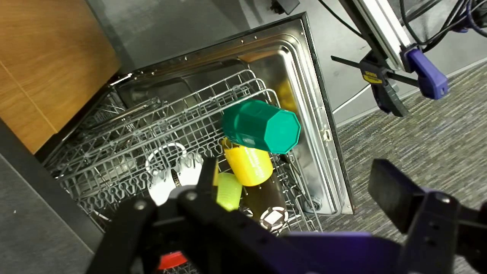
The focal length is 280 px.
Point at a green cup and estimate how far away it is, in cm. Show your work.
Location: (261, 126)
Edge pixels: (255, 148), (266, 103)
Apparent size = √((266 - 255)² + (148 - 103)²) = 46 px
True size ≈ 7.2 cm
Distance = focal length · true size / apparent size = 280 · 7.2 / 46 = 43.8 cm
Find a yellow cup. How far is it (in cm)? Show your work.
Location: (249, 160)
Edge pixels: (226, 159), (271, 174)
Apparent size = √((271 - 226)² + (174 - 159)²) = 47 px
True size ≈ 10.0 cm
Distance = focal length · true size / apparent size = 280 · 10.0 / 47 = 59.6 cm
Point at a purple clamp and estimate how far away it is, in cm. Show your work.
Location: (432, 79)
Edge pixels: (416, 49), (440, 98)
Apparent size = √((440 - 416)² + (98 - 49)²) = 55 px
True size ≈ 7.8 cm
Distance = focal length · true size / apparent size = 280 · 7.8 / 55 = 39.7 cm
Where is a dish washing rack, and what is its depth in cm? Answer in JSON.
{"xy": [107, 164], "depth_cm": 48.5}
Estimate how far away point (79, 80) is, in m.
0.598
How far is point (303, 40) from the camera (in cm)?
60.4
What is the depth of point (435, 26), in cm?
43.1
